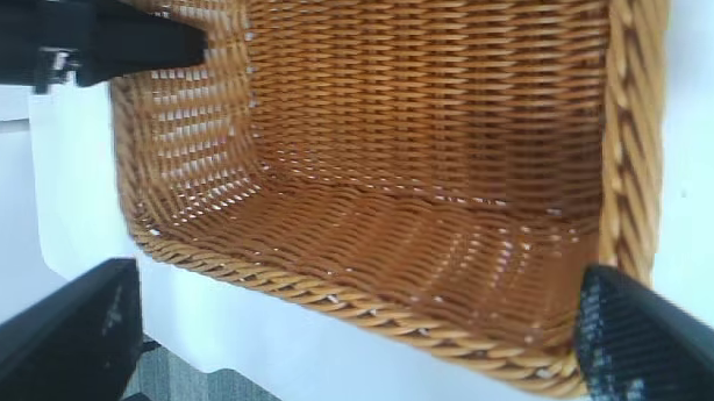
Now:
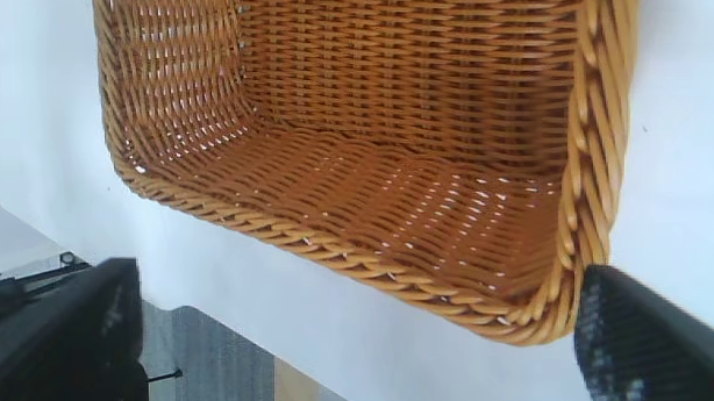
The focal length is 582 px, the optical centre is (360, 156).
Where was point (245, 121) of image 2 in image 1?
[257, 180]
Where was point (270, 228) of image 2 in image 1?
[294, 286]
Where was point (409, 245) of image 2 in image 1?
[439, 299]
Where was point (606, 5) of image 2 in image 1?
[633, 48]
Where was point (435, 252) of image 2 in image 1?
[466, 305]
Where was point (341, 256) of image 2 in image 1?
[369, 313]
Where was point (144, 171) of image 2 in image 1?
[159, 233]
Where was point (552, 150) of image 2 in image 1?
[573, 196]
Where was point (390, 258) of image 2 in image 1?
[420, 313]
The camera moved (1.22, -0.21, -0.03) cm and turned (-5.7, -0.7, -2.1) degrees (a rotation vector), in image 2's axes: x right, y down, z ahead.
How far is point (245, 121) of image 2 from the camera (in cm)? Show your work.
Same point in image 1: (257, 180)
Lens distortion: small
Without the rotation = (257, 180) rotated by (5.7, 0.7, 2.1) degrees = (264, 118)
Shift in x = 264 - 245 = 19 px
Pixels from centre = 264 - 360 = -96 px
Depth = (focal length × move right - pixels from centre × move ahead) / shift = (582 × 1.22 - (-96) × (-0.03)) / 19 = (710.04 - 2.88) / 19 = 707.16 / 19 = 37.2 cm
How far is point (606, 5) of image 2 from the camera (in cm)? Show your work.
Same point in image 1: (633, 48)
Lens distortion: small
Without the rotation = (633, 48) rotated by (5.7, 0.7, 2.1) degrees = (653, -3)
Shift in x = 653 - 606 = 47 px
Pixels from centre = 653 - 360 = 293 px
Depth = (focal length × move right - pixels from centre × move ahead) / shift = (582 × 1.22 - 293 × (-0.03)) / 47 = (710.04 - (-8.79)) / 47 = 718.83 / 47 = 15.3 cm
